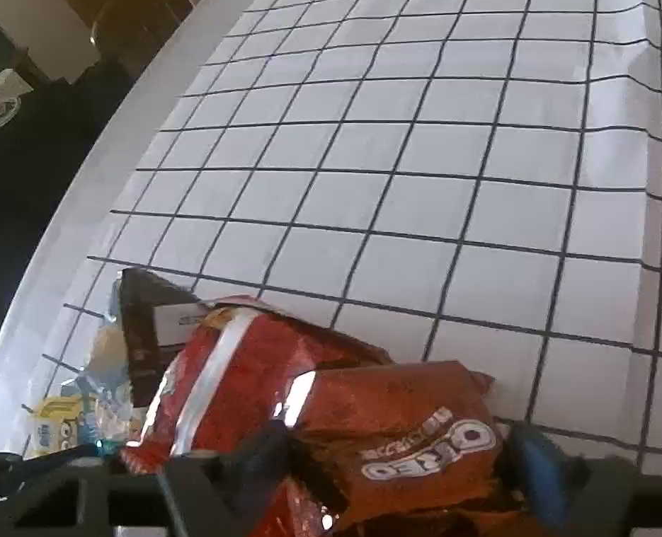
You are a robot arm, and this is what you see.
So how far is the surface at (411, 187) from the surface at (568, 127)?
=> Roughly 3.4 inches.
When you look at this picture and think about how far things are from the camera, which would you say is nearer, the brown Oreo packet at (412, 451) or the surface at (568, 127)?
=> The brown Oreo packet at (412, 451).
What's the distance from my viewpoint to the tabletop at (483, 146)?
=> Roughly 10.2 inches.
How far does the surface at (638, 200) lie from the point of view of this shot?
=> Roughly 8.0 inches.
